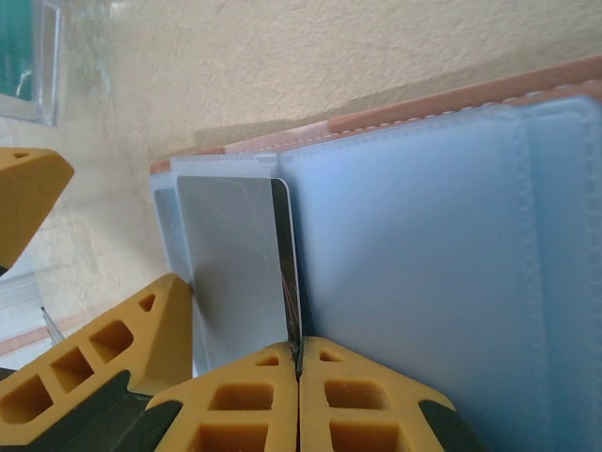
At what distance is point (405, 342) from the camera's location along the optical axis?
7.8cm

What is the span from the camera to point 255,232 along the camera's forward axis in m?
0.102

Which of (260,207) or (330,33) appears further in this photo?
(260,207)

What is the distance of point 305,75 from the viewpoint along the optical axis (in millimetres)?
85

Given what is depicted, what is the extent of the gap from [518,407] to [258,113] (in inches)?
3.42

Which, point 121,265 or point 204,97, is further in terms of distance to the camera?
point 121,265

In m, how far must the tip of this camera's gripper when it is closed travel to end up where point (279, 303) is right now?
0.016

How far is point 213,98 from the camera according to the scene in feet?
0.372

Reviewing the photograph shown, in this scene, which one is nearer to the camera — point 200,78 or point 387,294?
point 387,294

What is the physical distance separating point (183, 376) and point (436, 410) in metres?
0.085

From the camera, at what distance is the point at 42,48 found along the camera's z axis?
0.226 meters

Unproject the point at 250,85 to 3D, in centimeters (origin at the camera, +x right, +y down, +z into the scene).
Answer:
(-1.3, -3.7, 9.9)

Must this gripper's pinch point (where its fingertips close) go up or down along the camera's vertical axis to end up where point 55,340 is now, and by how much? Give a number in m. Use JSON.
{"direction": "down", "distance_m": 0.169}

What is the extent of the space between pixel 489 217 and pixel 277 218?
0.164 feet

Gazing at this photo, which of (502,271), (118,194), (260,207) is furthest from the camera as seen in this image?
(118,194)

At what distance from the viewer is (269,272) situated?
102mm

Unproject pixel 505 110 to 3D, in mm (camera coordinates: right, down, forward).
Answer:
(31, -17, 54)

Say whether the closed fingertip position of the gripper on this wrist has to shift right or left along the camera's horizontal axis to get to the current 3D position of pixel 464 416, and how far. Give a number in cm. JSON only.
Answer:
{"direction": "right", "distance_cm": 3.2}

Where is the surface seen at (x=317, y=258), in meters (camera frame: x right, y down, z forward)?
(0.005, 0.008, 0.090)

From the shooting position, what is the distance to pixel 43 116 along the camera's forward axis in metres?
0.266

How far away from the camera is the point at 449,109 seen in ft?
0.205

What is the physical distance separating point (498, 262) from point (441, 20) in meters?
0.041

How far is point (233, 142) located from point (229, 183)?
0.55 inches

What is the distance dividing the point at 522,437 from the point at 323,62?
0.271ft

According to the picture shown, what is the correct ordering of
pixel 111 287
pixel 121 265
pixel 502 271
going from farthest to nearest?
pixel 111 287, pixel 121 265, pixel 502 271

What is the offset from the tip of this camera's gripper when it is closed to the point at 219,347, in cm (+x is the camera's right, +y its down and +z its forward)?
(-3.0, 1.2, 4.2)

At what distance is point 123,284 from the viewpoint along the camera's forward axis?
0.239m
